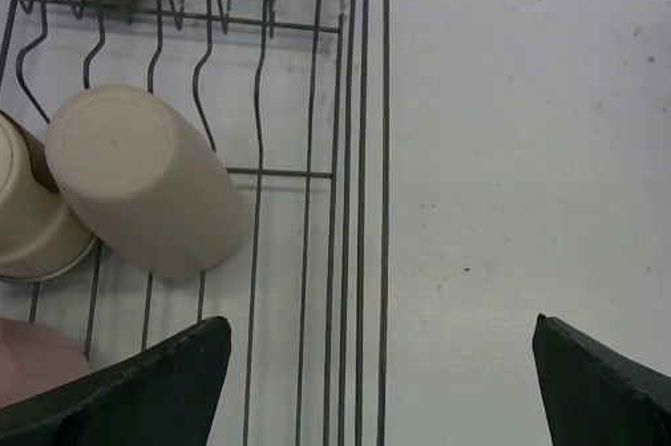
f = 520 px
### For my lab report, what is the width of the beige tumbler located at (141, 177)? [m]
0.064m

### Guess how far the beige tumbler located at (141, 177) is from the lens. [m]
0.210m

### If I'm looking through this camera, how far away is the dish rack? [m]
0.366m

